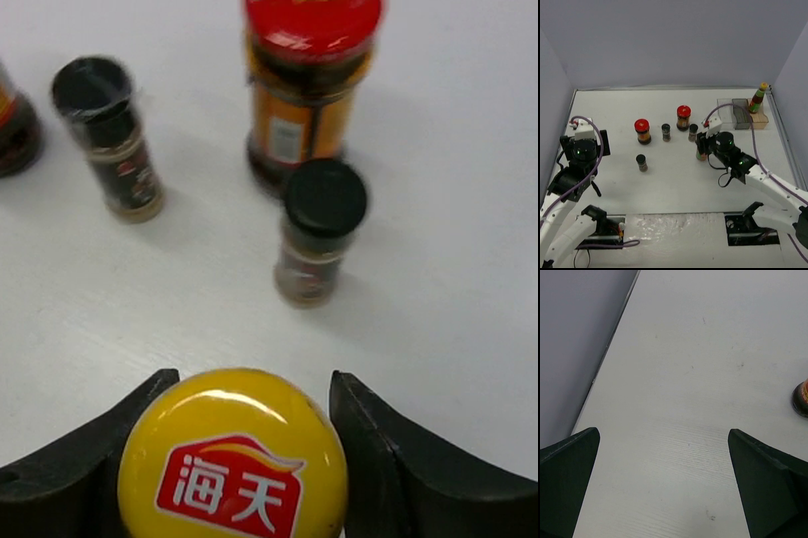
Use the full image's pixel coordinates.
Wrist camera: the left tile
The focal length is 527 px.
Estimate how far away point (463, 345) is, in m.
0.320
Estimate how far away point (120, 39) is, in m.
0.399
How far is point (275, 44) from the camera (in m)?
0.233
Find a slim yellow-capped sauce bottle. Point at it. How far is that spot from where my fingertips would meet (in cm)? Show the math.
Where the fingertips would meet: at (253, 382), depth: about 14.9 cm
Slim yellow-capped sauce bottle: at (230, 486), depth: about 7.9 cm
Ahead = object depth - fingertip depth = 7.9 - 14.9 = -7.0 cm
Right of the fingertips: about -0.3 cm
Down from the fingertips: about 0.6 cm
Distance = sqrt(ahead^2 + right^2 + down^2) = sqrt((-7.0)^2 + (-0.3)^2 + 0.6^2) = 7.0 cm
